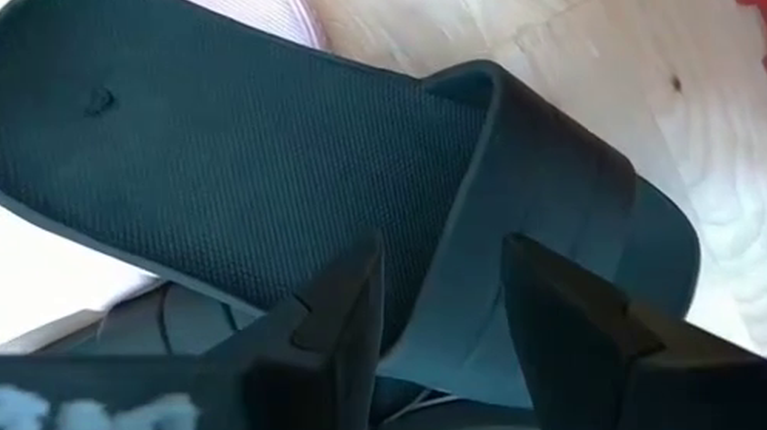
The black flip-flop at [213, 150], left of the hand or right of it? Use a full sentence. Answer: In the photo, the black flip-flop at [213, 150] is found to the left of the gripper.
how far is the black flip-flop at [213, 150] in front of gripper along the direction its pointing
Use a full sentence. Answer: To be level with the black flip-flop at [213, 150], the gripper must still advance 4.2 centimetres.
